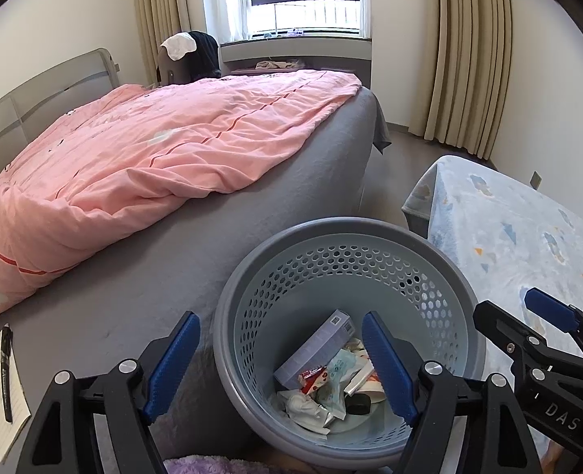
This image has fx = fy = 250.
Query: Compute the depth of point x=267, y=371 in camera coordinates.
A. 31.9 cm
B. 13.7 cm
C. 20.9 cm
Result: A
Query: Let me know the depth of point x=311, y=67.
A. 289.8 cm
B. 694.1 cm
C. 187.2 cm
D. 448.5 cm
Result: C
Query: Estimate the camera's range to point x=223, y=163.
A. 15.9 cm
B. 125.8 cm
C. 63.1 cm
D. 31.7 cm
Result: D
